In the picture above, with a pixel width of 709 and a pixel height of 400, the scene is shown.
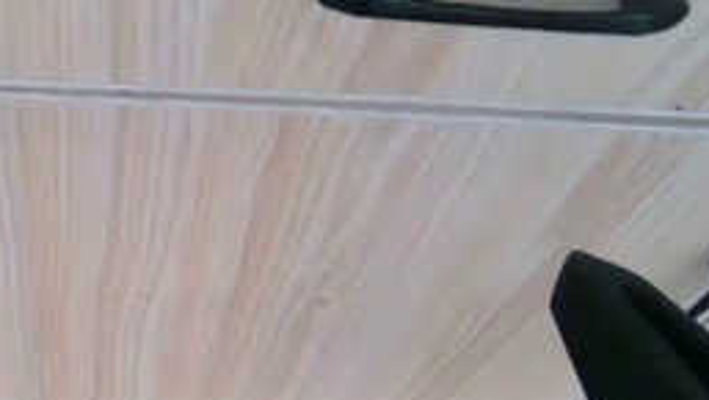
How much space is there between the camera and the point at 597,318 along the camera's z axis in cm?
13.4

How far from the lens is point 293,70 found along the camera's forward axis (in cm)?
36.6

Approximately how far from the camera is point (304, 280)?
19.75 inches

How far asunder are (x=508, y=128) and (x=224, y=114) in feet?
0.39

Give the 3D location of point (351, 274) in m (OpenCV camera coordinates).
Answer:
(-0.003, 0.040, 0.501)

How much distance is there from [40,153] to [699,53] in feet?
0.86

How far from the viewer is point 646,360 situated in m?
0.12

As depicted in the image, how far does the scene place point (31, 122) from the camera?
368mm

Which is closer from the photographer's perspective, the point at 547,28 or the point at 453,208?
the point at 547,28

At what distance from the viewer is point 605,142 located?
1.415 ft

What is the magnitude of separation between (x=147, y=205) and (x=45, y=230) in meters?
0.05

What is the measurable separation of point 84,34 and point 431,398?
0.41 meters

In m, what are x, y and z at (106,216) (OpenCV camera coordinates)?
(-0.118, 0.007, 0.429)

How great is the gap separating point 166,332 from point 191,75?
22.1 centimetres

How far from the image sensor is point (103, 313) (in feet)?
1.66

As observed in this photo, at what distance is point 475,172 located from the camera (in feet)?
1.43

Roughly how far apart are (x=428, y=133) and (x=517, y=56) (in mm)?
51

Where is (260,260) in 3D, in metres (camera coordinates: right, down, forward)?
(-0.049, 0.031, 0.480)

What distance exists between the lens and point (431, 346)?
23.03 inches
